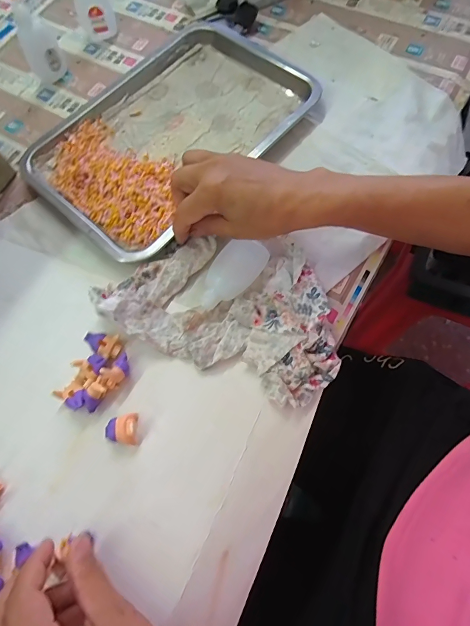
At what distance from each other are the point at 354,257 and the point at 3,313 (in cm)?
35.4

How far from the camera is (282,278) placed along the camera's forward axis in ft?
1.19

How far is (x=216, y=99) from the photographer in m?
0.46

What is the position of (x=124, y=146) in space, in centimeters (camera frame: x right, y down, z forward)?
(-12.8, -19.4, 44.2)

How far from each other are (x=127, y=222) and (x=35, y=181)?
117mm

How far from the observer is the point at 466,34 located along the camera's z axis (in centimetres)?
46.4

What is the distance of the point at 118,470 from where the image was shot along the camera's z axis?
313 millimetres

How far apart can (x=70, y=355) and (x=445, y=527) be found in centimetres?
35.3

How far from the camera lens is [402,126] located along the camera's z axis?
0.42 meters

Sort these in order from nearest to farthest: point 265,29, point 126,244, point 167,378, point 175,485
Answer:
1. point 175,485
2. point 167,378
3. point 126,244
4. point 265,29

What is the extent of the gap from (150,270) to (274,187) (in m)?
0.14

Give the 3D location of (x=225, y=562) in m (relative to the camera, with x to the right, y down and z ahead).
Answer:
(-0.007, 0.189, 0.289)

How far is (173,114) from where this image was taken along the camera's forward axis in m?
0.46

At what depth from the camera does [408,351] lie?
101.6 cm

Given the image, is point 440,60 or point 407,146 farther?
point 440,60

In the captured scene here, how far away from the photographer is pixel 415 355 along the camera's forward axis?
101.5cm

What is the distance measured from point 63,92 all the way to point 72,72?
0.04 m

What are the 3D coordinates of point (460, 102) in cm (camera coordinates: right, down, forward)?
(26.4, -24.7, 44.0)

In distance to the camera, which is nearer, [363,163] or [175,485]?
[175,485]

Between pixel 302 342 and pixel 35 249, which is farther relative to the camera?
pixel 35 249

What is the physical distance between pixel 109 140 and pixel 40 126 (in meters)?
0.10

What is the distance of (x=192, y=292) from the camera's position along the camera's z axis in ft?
1.22

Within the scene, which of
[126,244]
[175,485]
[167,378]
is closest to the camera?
[175,485]
